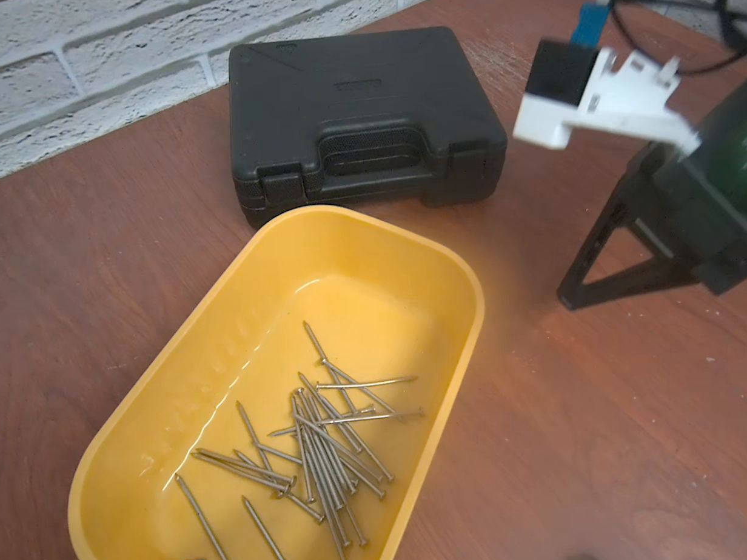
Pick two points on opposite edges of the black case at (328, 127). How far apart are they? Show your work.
True span ≈ 22.4 cm
Opposite edges: (230, 138), (492, 109)
Span in pixels = sqrt((492 - 230)^2 + (138 - 109)^2) = 264 px
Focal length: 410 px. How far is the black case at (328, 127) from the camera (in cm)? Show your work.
Distance from the camera = focal length * true span / span in pixels = 410 * 22.4 / 264 = 34.8 cm
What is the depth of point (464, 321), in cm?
28.8
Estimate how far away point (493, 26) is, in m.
0.569
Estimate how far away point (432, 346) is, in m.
0.317
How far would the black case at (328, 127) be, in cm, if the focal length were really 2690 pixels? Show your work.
Distance from the camera = focal length * true span / span in pixels = 2690 * 22.4 / 264 = 228.2 cm
